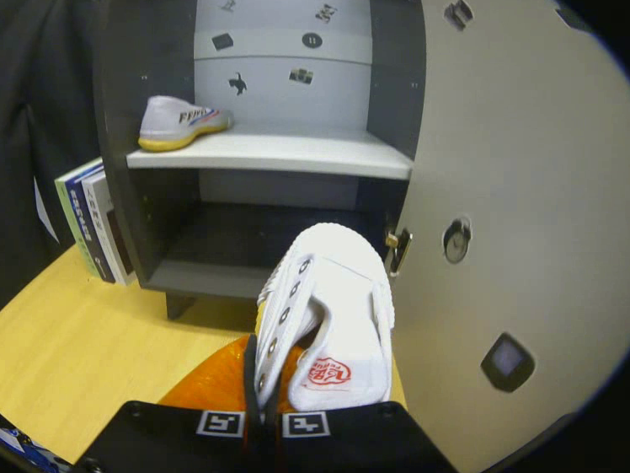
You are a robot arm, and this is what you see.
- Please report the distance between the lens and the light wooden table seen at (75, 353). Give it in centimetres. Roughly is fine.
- The depth is 29 cm.
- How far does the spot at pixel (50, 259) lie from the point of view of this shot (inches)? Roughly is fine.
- 25 in or so.
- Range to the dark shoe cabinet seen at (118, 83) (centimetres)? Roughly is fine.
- About 20 cm.
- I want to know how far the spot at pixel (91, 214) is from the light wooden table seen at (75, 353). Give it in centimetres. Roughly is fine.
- Around 29 cm.
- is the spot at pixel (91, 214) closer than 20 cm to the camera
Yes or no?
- no
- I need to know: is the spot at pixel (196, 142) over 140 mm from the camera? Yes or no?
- yes
